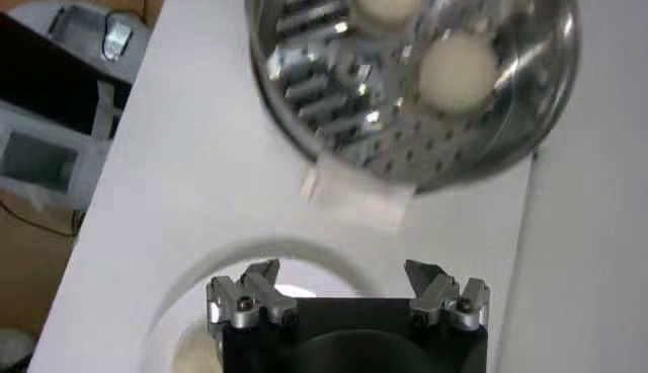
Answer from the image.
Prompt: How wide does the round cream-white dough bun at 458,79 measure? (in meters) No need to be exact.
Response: 0.07 metres

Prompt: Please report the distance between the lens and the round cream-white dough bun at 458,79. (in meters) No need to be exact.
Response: 0.31 metres

